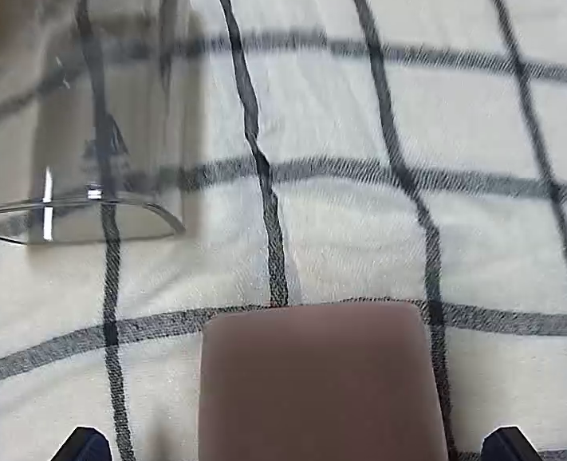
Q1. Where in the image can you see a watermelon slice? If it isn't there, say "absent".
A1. absent

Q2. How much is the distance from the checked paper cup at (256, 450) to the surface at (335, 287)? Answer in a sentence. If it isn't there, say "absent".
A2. absent

